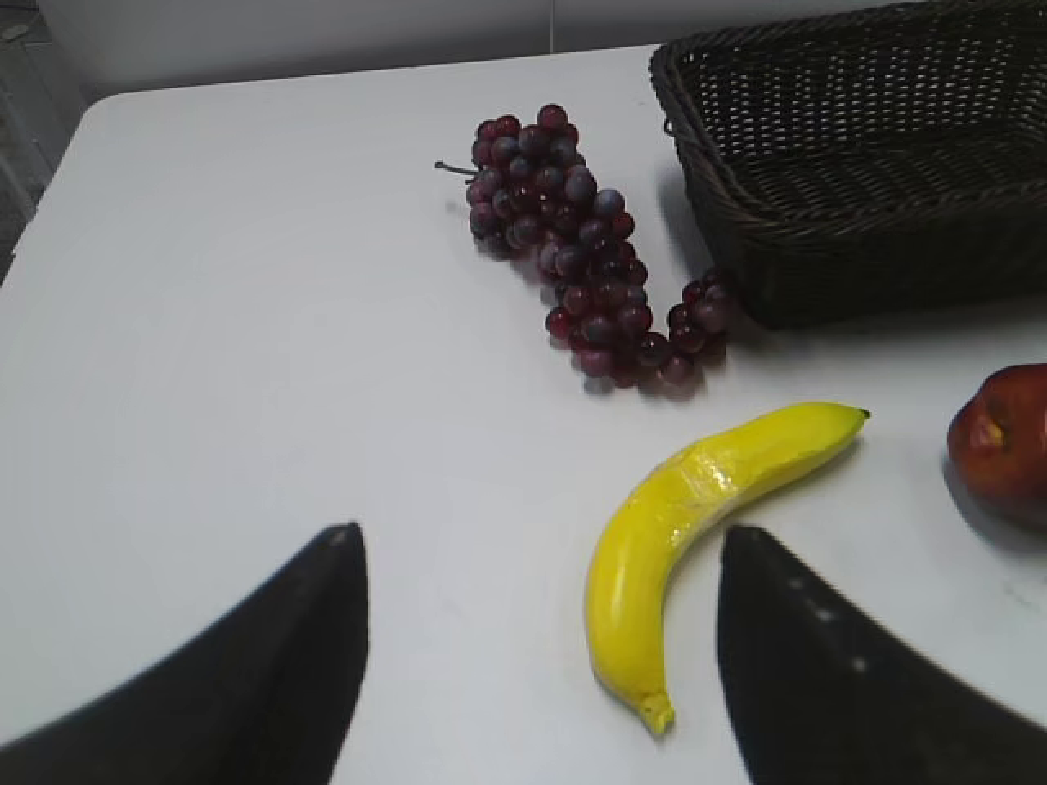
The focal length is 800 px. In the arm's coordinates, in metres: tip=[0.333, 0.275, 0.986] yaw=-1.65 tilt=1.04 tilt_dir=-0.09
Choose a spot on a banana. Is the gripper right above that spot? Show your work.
Banana: at (694, 524)
Spot straight below the gripper: below the picture
Offset right in the picture ≈ 0.078 m
Offset up in the picture ≈ 0.127 m
Picture right, in the arm's axes = (cos(yaw), sin(yaw)) = (cos(-1.65), sin(-1.65)) = (-0.079, -0.997)
Picture up, in the arm's axes = (-sin(yaw), cos(yaw)) = (0.997, -0.079)
Move = offset right × picture right + offset up × picture up = 0.078 × (-0.079, -0.997) + 0.127 × (0.997, -0.079) = (0.120, -0.088) m
New position = tip + move = (0.333, 0.275) + (0.120, -0.088) = (0.453, 0.187) m
Length of the move = √(0.120² + (-0.088)²) = 0.149 m
Lined up (within 0.02 m)? 0.149 ≥ 0.02, so no
